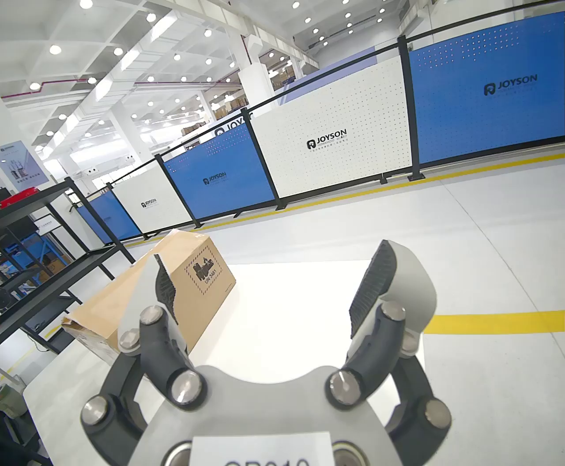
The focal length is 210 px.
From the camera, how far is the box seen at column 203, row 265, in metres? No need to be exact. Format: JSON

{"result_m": 0.5}

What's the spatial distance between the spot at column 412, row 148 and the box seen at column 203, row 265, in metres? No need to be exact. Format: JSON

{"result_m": 2.2}

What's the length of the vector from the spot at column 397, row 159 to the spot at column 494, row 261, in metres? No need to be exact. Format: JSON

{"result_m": 1.4}

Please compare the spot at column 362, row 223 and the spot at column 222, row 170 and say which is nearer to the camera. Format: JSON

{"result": "spot at column 362, row 223"}

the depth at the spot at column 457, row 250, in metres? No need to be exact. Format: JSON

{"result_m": 1.1}

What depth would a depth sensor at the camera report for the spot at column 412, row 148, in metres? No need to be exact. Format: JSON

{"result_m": 1.9}

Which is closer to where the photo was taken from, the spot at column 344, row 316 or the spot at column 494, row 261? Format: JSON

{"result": "spot at column 344, row 316"}

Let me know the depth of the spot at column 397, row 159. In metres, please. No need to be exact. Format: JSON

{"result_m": 2.0}

